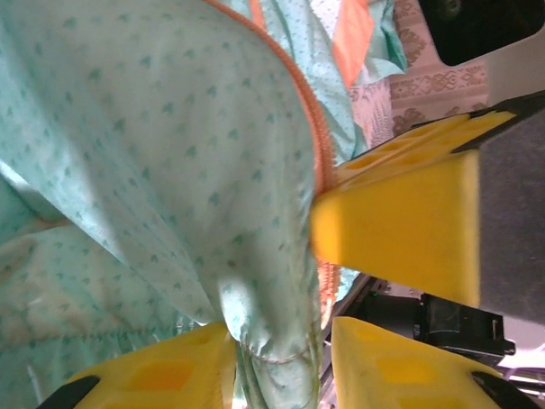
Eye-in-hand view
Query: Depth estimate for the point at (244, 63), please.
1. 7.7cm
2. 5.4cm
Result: 1
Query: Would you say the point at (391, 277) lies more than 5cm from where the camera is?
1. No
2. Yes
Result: 2
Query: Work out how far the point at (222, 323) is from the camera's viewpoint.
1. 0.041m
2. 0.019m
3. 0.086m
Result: 3
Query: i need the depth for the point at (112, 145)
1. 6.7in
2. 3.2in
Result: 2
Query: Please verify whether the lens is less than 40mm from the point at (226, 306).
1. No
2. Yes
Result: 1
